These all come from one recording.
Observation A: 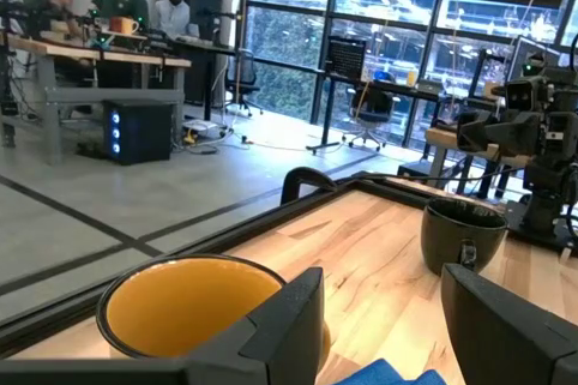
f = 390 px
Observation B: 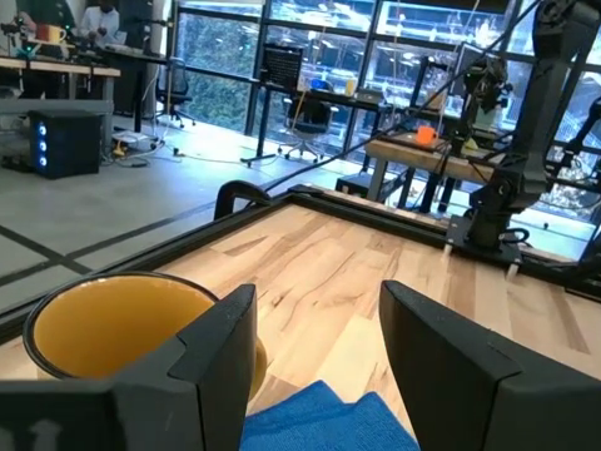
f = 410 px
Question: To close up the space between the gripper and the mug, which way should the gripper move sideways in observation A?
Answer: right

